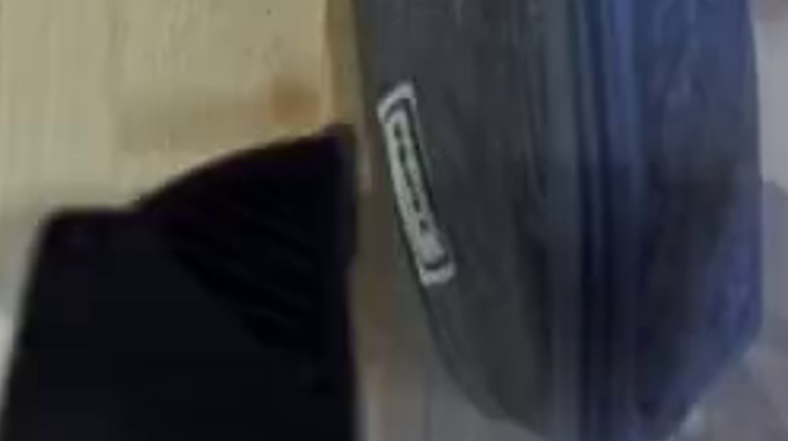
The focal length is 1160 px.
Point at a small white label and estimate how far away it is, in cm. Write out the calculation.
Pixel: (395, 112)
Edge pixels: (391, 89), (436, 284)
Apparent size = √((436 - 391)² + (284 - 89)²) = 200 px
True size ≈ 3.9 cm
Depth = focal length · true size / apparent size = 1160 · 3.9 / 200 = 22.6 cm
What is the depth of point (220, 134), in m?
0.265
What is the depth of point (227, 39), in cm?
27.1
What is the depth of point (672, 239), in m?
0.193
